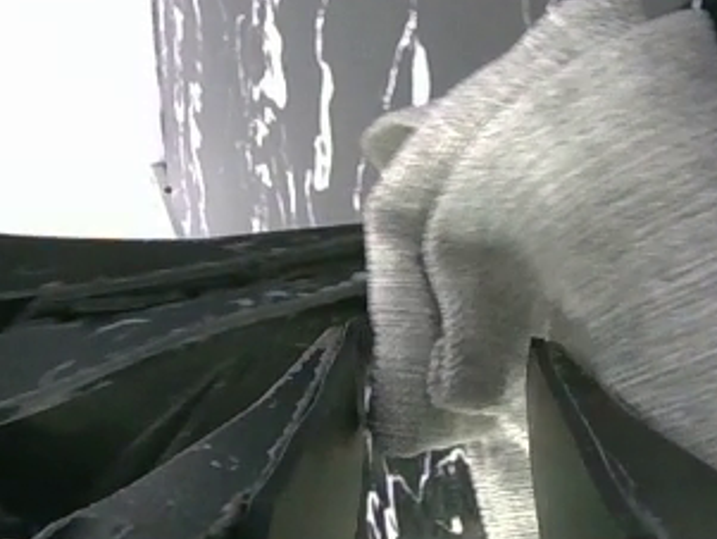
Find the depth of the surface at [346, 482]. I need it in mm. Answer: 124
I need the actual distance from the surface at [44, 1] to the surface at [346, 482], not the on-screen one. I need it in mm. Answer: 570
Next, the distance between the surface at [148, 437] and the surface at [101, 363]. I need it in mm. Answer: 24
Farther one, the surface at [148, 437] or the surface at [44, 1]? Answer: surface at [44, 1]
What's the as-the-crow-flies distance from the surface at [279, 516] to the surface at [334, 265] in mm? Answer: 82
